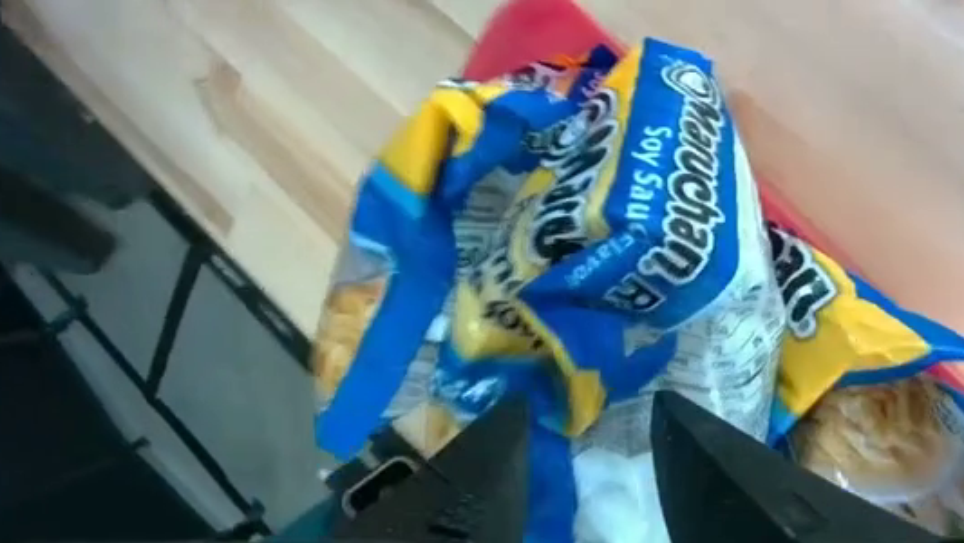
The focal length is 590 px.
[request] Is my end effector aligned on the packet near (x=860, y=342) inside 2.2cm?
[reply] No.
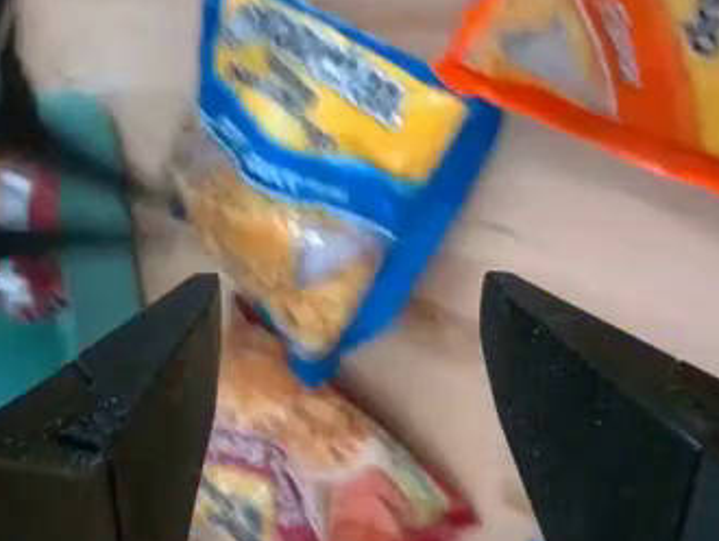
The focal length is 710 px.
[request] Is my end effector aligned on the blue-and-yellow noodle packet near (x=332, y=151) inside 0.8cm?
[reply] No.
